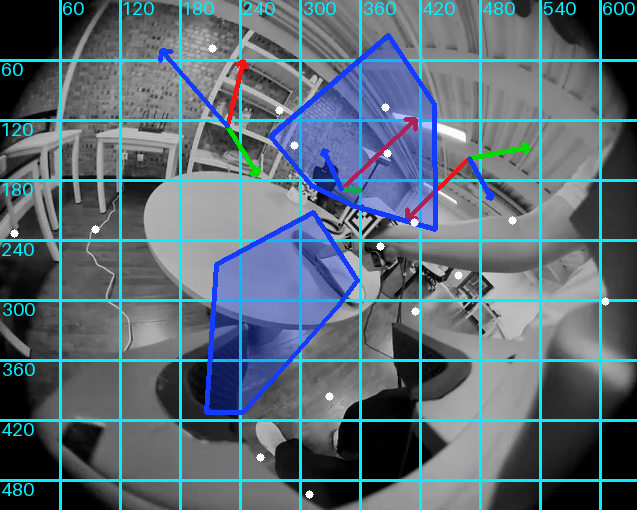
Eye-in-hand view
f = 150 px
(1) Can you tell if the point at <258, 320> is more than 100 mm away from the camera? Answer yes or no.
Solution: yes
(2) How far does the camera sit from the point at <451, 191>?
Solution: ~4255 mm
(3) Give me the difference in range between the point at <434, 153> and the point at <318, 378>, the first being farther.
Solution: ~2148 mm
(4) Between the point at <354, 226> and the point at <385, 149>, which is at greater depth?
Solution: the point at <385, 149>
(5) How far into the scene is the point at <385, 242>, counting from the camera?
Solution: ~302 mm
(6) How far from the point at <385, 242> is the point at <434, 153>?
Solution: ~4806 mm
